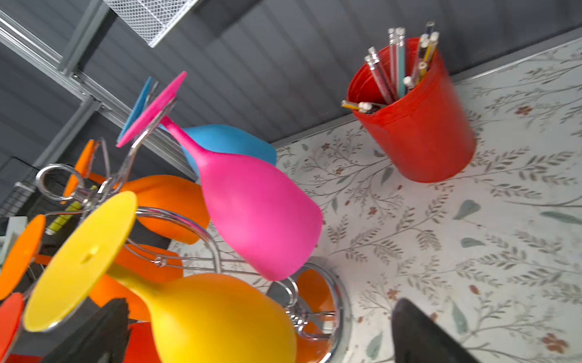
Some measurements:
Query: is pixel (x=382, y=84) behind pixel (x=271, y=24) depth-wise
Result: No.
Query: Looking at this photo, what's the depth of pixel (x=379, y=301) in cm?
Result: 37.9
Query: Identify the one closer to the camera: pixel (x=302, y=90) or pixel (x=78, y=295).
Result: pixel (x=78, y=295)
